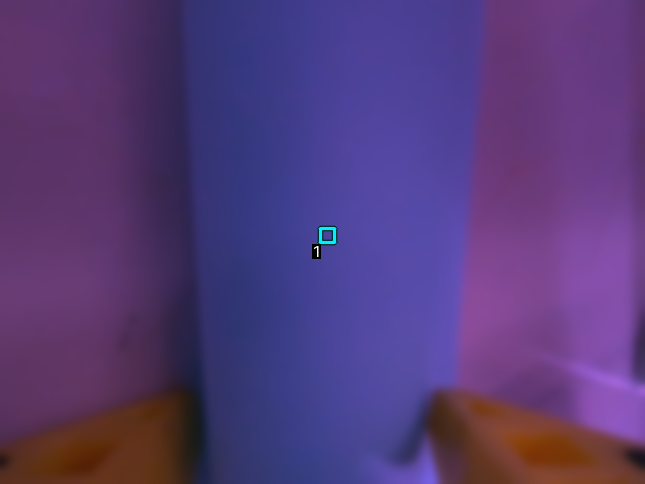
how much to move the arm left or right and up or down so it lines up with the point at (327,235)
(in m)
right 0.002, up 0.042
